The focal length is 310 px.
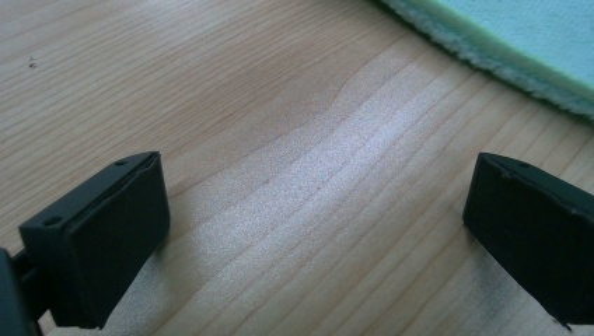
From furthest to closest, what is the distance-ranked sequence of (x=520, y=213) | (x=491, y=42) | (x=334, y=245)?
1. (x=491, y=42)
2. (x=334, y=245)
3. (x=520, y=213)

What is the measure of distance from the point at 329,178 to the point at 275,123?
0.093ft

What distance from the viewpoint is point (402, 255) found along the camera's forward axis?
93 mm

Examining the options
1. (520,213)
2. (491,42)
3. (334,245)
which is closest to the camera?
(520,213)

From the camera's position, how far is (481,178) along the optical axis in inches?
3.16

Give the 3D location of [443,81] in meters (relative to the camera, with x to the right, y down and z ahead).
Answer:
(0.057, -0.034, 0.118)

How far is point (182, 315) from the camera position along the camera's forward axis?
0.282 ft

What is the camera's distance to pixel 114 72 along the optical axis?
0.118m

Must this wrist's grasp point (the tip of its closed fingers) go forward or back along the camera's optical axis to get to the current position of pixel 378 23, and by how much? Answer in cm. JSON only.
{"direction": "forward", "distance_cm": 1.9}

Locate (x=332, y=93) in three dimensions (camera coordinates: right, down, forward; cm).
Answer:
(1.3, -2.9, 11.6)

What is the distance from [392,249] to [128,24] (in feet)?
0.450

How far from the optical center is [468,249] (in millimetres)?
94

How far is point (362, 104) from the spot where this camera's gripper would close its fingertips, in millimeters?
30

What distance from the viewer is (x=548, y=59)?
122mm

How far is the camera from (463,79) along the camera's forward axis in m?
0.119

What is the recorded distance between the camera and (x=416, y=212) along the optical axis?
0.323 ft

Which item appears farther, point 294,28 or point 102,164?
point 294,28

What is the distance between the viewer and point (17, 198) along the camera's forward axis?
0.322 feet

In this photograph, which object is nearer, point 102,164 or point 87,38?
point 102,164

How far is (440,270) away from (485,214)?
0.023 meters

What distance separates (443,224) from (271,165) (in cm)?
5.9

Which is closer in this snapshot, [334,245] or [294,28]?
[334,245]

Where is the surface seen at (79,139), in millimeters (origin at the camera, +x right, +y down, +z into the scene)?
(-77, -10, 107)

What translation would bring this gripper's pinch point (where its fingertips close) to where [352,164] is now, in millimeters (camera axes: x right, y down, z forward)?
(9, -3, -7)

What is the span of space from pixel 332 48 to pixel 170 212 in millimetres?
88

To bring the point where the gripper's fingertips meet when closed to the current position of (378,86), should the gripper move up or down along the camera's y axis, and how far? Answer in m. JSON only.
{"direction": "up", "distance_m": 0.034}
